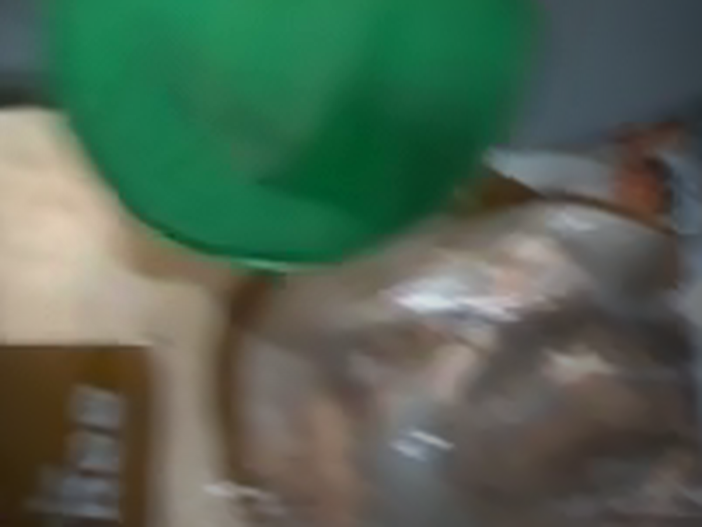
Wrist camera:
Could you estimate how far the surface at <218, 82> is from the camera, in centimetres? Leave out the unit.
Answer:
15.2
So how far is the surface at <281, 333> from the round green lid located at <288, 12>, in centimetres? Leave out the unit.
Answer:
7.7
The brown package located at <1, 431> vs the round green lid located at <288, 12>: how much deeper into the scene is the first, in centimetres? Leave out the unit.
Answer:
6.3
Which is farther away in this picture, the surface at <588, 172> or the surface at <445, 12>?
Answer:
surface at <588, 172>
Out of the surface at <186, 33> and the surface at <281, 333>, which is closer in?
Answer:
surface at <186, 33>
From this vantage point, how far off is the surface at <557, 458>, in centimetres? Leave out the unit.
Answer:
21.1
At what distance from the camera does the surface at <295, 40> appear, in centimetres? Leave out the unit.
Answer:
15.0
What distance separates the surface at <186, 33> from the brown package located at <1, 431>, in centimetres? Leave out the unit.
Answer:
9.5
